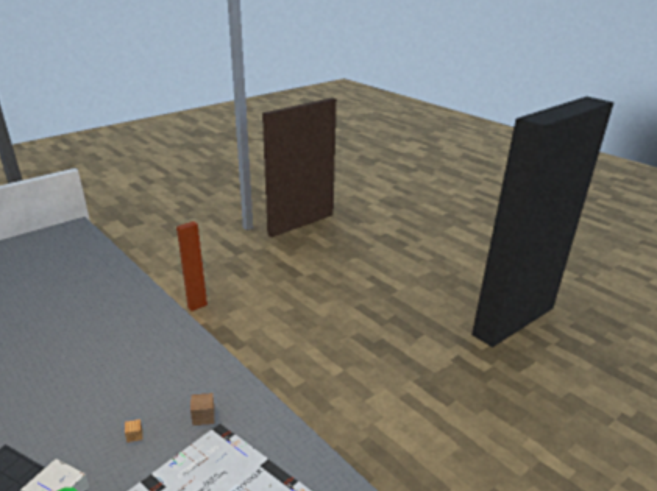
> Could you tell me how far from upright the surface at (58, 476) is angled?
90°
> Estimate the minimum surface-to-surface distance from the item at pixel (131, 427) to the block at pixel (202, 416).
0.086 m
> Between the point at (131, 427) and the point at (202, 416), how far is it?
0.118 m
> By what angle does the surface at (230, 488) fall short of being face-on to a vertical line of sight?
0°
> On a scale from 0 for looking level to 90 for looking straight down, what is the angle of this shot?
29°
